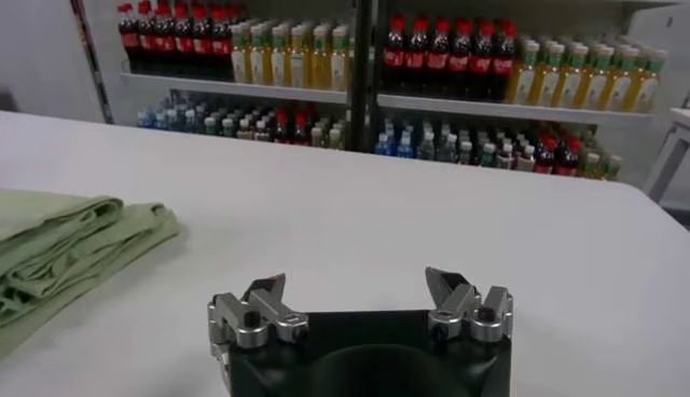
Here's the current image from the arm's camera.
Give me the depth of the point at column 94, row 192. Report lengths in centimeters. 45.2 centimeters
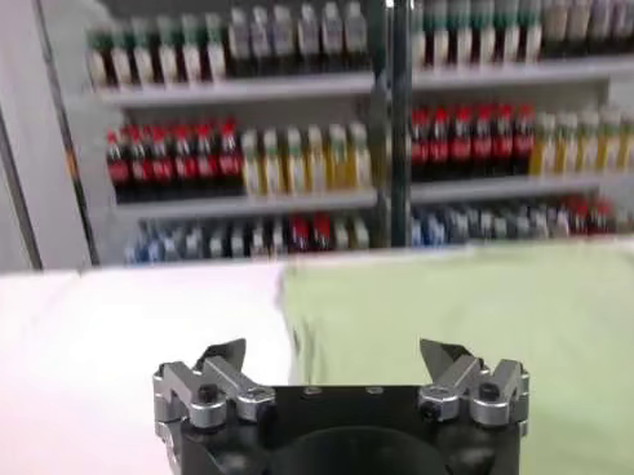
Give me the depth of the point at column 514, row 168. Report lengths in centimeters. 139.2 centimeters
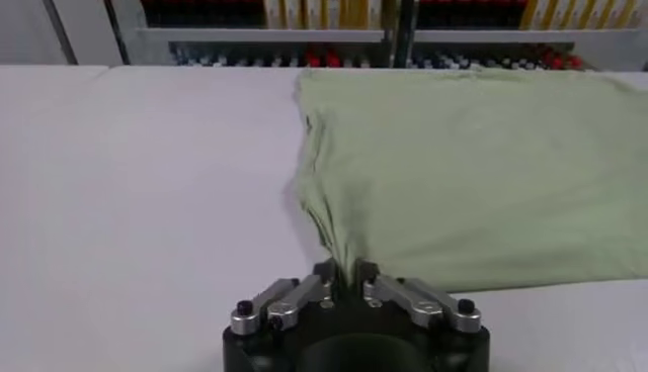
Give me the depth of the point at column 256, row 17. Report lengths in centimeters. 116.6 centimeters
